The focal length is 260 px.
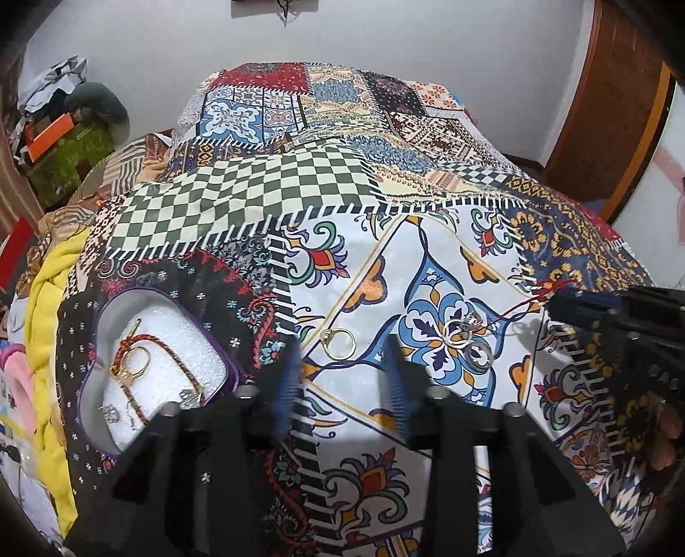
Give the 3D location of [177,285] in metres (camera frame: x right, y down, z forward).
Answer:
(-0.119, 0.007, 0.162)

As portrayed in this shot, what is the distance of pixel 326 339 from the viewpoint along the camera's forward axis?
149mm

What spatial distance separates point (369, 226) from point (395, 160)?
0.431 feet

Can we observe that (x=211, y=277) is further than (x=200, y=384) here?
Yes

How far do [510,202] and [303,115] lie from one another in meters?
0.429

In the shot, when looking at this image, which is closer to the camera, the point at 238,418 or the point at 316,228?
the point at 238,418

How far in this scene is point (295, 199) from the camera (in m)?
0.188

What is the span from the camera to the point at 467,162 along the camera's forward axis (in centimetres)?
43.1

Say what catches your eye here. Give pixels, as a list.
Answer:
- heart-shaped jewelry box (106,316)
- cord (515,308)
- gold hoop (338,343)

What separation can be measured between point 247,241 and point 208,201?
63 millimetres

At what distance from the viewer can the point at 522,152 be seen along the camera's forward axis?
1596 millimetres

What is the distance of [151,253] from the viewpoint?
0.555 feet

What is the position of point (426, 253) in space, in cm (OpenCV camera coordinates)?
(5.8, -1.6, 17.6)

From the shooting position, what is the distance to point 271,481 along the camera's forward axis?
95 mm

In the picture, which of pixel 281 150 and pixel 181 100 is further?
pixel 181 100

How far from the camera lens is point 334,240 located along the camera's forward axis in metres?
0.173

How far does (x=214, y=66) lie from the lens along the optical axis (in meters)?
0.889

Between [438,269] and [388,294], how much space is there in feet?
0.136
